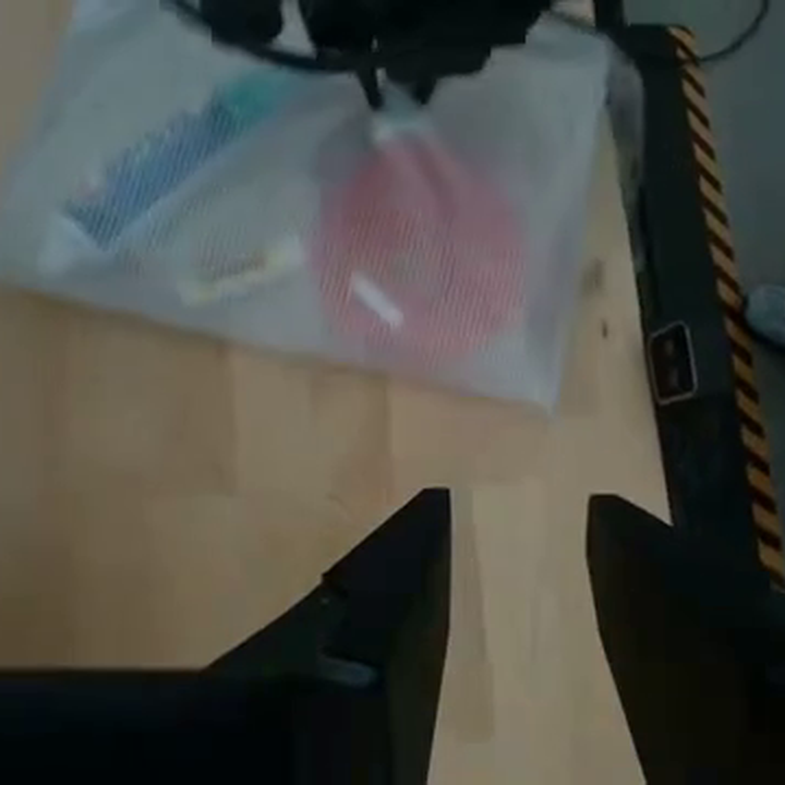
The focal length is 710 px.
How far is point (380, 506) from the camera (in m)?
0.39
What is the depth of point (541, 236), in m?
0.43
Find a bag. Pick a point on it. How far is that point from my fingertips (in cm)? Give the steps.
Where the fingertips would meet: pixel (527, 522), depth ~ 11.0 cm
Bag: pixel (234, 208), depth ~ 40.6 cm
Ahead = object depth - fingertip depth = 40.6 - 11.0 = 29.6 cm
Right of the fingertips ~ -14.1 cm
Down from the fingertips ~ -12.9 cm
Straight-line distance = sqrt(ahead**2 + right**2 + down**2) = sqrt(29.6**2 + (-14.1)**2 + (-12.9)**2) = 35.2 cm
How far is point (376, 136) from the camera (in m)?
0.43
